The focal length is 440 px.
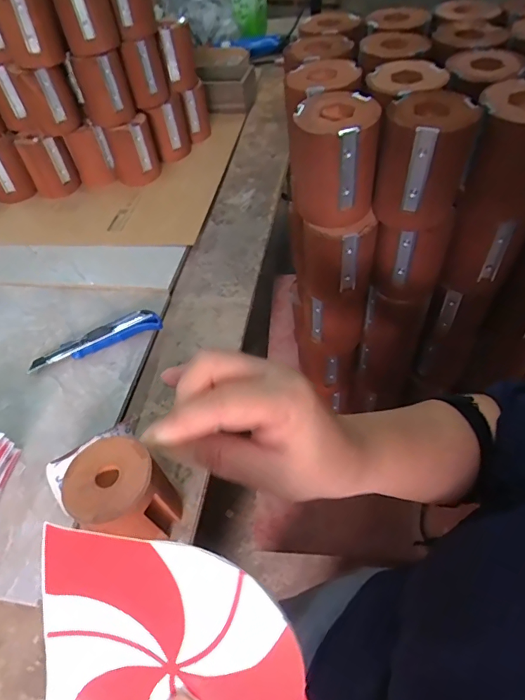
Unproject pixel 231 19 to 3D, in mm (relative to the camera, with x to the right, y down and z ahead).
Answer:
(-88, -930, 1253)

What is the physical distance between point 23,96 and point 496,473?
2.816ft

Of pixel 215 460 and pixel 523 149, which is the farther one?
pixel 523 149

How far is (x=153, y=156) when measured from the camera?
81.6 cm

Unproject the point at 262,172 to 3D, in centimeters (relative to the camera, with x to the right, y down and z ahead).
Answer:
(-0.1, -33.8, 84.5)

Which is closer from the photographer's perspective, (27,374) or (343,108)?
(343,108)

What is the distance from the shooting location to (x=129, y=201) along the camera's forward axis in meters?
0.782

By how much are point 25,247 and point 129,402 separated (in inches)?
15.01

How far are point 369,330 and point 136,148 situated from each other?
0.529 m

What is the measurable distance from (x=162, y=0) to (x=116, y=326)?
1.092 m

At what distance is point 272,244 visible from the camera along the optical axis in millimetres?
1001

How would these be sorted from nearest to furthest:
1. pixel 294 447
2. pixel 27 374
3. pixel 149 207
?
1. pixel 294 447
2. pixel 27 374
3. pixel 149 207

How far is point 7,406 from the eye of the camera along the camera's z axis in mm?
529

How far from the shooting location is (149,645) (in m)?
0.170

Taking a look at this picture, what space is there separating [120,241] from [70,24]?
32.5cm

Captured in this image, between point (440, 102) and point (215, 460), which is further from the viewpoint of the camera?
point (440, 102)

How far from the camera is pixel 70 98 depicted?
2.443ft

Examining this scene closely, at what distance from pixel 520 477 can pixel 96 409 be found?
429 millimetres

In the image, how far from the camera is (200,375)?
0.214 meters

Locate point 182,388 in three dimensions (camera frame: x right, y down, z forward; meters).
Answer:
(-0.038, 0.019, 0.215)

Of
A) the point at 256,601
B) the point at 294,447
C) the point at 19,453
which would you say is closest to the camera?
the point at 256,601

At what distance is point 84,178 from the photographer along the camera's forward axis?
0.832 meters

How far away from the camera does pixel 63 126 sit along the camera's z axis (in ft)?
2.502
